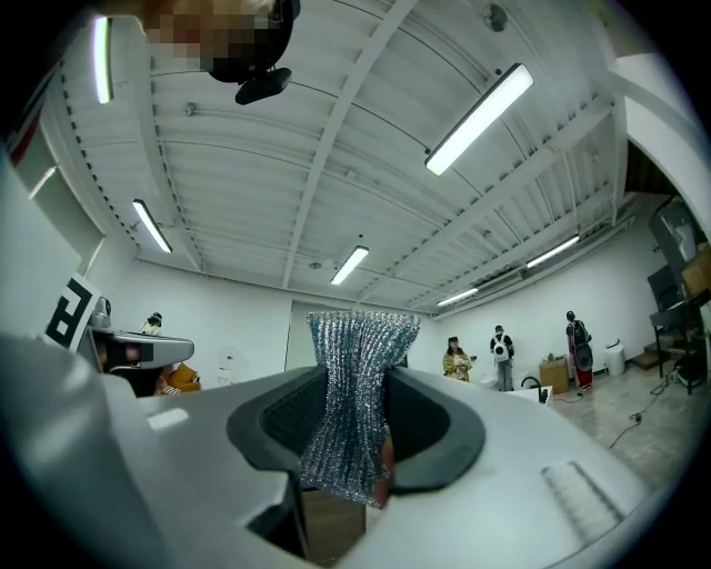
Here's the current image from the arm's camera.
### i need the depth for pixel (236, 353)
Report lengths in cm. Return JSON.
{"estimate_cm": 256.3}

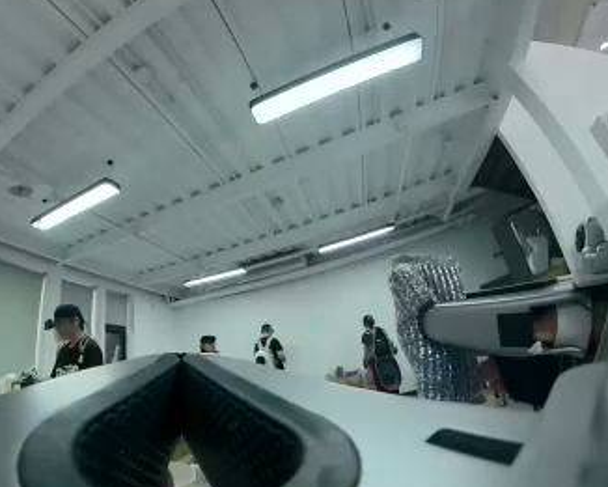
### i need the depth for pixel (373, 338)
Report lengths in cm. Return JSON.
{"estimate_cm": 407.6}

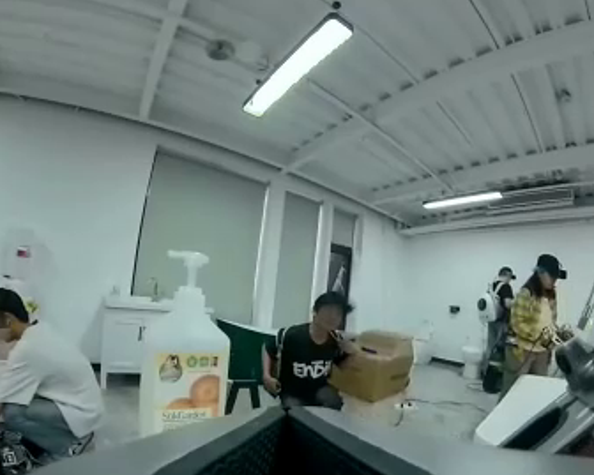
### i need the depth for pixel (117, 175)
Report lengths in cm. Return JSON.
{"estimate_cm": 247.2}

